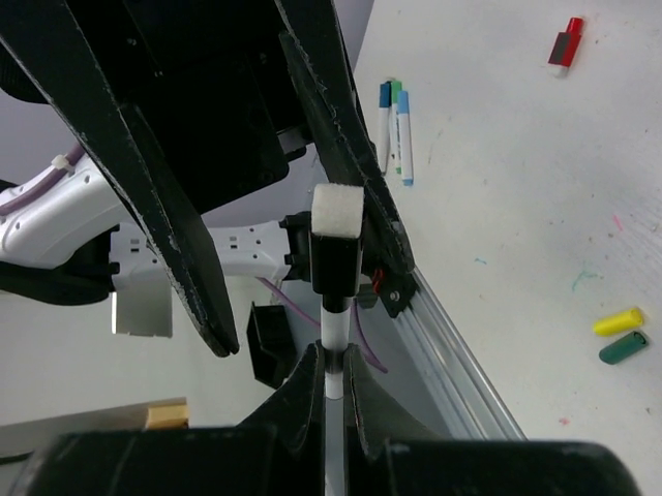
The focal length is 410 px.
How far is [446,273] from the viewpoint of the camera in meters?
0.465

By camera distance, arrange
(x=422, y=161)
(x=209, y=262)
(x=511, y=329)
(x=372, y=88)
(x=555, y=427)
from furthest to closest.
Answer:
(x=372, y=88), (x=422, y=161), (x=511, y=329), (x=555, y=427), (x=209, y=262)

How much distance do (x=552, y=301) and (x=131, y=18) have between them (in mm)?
345

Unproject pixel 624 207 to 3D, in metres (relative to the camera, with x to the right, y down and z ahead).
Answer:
(0.201, -0.034, 0.284)

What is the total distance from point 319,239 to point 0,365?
2.952 m

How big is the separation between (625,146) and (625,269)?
0.087 meters

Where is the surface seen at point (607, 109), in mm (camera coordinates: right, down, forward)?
(195, -106, 292)

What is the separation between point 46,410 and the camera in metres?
2.248

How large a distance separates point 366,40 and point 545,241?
17.06 inches

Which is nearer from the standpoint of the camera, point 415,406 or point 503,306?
point 503,306

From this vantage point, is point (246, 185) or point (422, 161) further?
point (422, 161)

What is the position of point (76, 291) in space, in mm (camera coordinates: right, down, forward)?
(-257, 36, 393)

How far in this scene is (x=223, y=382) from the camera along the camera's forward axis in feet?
8.498

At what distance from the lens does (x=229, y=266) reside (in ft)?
1.530

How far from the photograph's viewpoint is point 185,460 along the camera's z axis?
3.5 cm

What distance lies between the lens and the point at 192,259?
0.105 m

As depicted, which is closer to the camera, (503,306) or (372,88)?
(503,306)

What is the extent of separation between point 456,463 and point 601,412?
1.135 feet

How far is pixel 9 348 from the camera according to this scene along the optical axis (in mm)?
2307

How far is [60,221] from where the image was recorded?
1.020ft

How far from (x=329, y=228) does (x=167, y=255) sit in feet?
0.140

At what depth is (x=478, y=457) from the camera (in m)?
0.034

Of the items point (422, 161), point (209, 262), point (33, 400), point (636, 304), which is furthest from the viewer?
point (33, 400)
